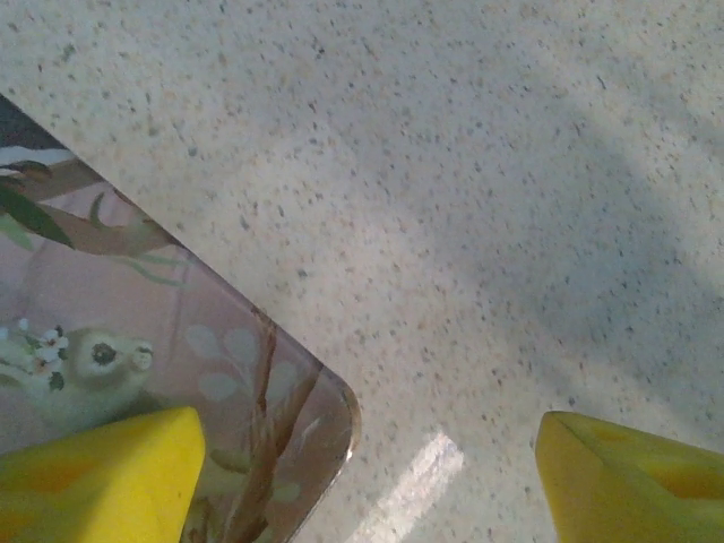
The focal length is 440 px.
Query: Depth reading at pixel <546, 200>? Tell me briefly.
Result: Maybe 8.7 in.
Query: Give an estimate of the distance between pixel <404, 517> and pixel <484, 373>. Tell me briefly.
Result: 2.8 in or so.
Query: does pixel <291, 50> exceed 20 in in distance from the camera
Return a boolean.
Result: false
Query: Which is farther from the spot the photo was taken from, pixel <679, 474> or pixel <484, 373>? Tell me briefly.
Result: It would be pixel <484, 373>.
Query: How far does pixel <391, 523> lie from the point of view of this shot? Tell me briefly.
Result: The camera is 7.4 in from pixel <391, 523>.
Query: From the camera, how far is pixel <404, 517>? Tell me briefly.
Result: About 7.4 in from the camera.
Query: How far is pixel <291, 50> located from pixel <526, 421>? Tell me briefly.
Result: They're about 8.0 in apart.
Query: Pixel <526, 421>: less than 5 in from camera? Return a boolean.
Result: false
